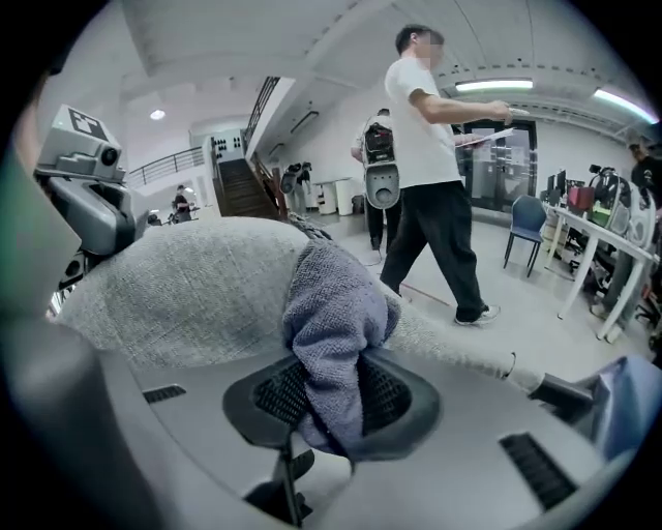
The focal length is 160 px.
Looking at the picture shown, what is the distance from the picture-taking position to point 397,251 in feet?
3.17

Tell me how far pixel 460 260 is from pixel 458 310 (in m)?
0.39

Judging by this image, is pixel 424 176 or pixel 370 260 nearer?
pixel 424 176

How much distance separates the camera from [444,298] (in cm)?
111.5

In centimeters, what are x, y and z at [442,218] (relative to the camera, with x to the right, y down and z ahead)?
(52.4, -24.5, 65.8)

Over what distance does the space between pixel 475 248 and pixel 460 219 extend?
186.4 centimetres

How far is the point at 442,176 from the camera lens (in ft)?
1.91

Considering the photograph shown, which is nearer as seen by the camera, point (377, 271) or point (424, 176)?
point (424, 176)

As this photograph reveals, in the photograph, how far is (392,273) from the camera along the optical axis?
3.412 feet

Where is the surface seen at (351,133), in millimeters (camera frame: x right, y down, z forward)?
(353, -2873, 2693)

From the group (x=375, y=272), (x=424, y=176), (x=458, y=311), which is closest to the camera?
(x=424, y=176)

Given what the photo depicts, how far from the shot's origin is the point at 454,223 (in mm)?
633

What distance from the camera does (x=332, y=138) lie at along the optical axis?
10.218ft

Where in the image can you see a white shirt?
[428, 155]

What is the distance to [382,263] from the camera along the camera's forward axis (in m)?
1.88

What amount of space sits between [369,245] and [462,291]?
1752mm

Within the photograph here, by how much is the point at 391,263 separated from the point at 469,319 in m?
0.66

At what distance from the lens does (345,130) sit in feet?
9.04

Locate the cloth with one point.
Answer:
(336,310)
